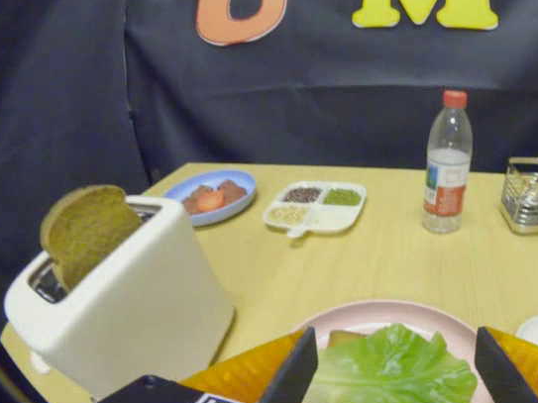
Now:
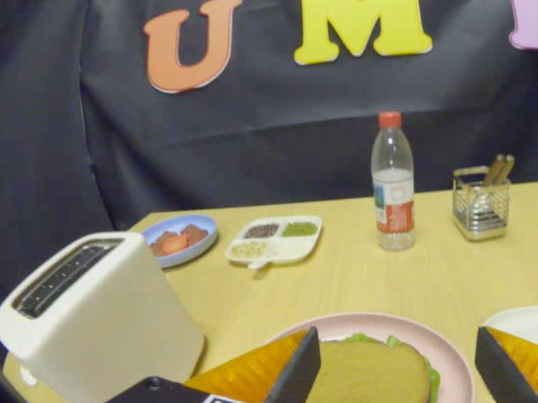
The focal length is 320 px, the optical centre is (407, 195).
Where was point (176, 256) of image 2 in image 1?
[211, 215]
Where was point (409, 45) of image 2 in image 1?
[474, 19]
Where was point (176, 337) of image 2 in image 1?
[204, 311]
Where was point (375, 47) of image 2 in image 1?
[438, 17]
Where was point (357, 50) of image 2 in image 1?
[419, 18]
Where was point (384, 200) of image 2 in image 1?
[437, 181]
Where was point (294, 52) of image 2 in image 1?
[353, 15]
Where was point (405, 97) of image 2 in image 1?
[465, 72]
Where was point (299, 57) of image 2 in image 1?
[357, 20]
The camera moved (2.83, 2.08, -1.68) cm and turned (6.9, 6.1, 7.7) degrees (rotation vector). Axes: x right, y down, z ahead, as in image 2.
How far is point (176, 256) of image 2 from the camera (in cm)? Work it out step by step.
In image 1: (211, 215)
Lens distortion: too large to triangulate
Depth by eye ~ 42.7 cm
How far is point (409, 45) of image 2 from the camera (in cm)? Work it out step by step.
In image 1: (474, 19)
Lens distortion: too large to triangulate
Depth by eye ~ 74.2 cm
